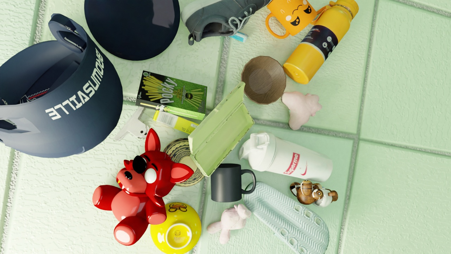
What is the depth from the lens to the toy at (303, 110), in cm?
80.2
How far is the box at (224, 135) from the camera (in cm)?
71.0
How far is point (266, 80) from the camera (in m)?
0.770
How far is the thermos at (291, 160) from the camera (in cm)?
77.7
